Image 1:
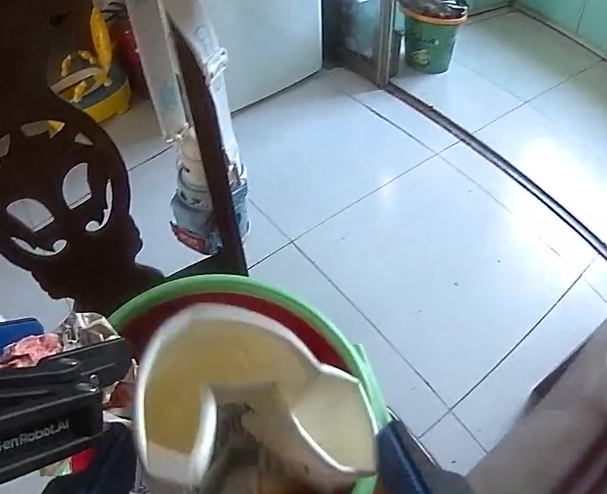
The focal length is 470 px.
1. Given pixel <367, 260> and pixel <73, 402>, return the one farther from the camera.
pixel <367, 260>
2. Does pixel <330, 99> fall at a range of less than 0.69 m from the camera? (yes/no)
no
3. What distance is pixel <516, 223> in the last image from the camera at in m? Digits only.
1.28
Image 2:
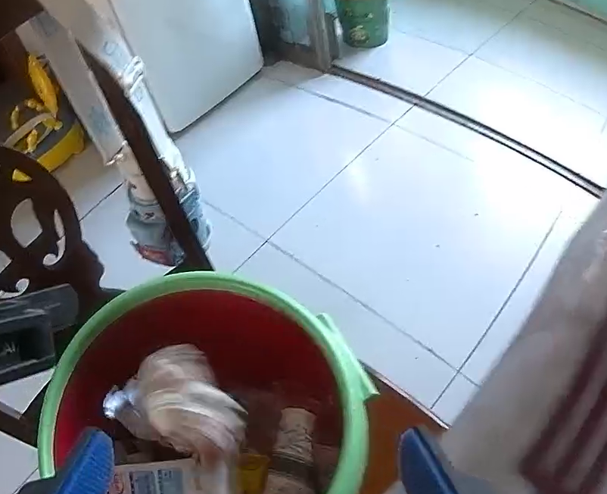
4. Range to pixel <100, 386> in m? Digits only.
0.35
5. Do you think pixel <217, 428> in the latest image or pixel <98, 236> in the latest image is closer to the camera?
pixel <217, 428> in the latest image
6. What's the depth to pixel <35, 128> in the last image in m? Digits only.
1.47
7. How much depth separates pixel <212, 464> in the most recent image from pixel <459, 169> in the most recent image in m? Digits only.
0.99
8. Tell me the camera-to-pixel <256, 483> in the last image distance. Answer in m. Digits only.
0.33
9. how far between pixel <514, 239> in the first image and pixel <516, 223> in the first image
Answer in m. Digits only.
0.07
